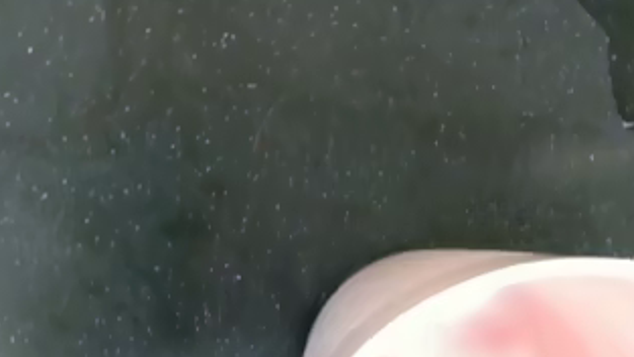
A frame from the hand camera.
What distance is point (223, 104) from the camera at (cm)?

15.9 centimeters

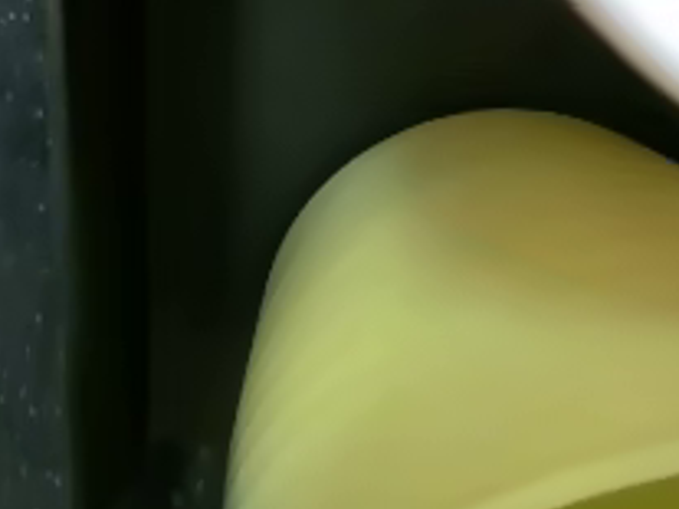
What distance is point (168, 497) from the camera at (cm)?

8.3 centimeters

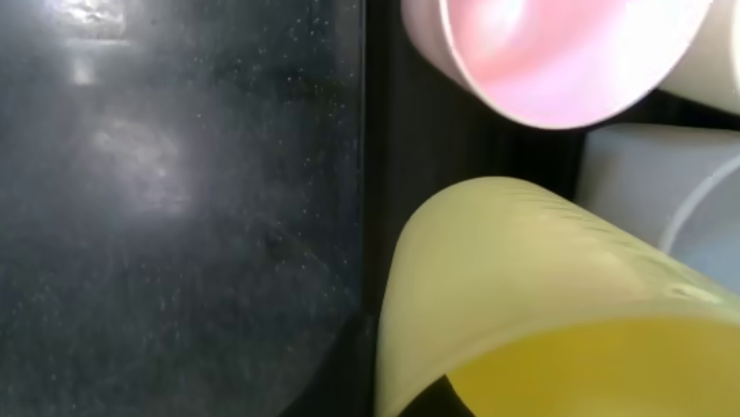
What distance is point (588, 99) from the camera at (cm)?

13.7 centimeters

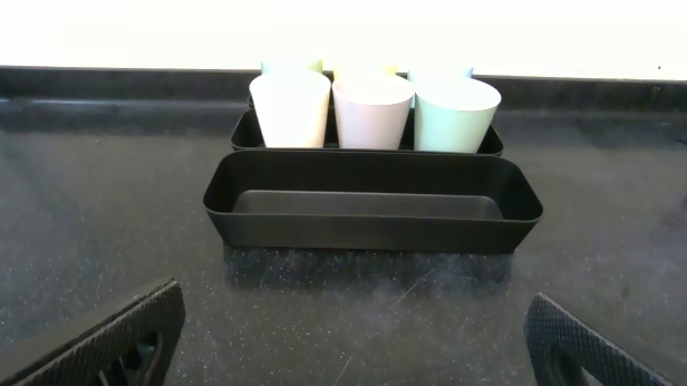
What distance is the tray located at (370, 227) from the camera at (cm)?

26.5 centimeters

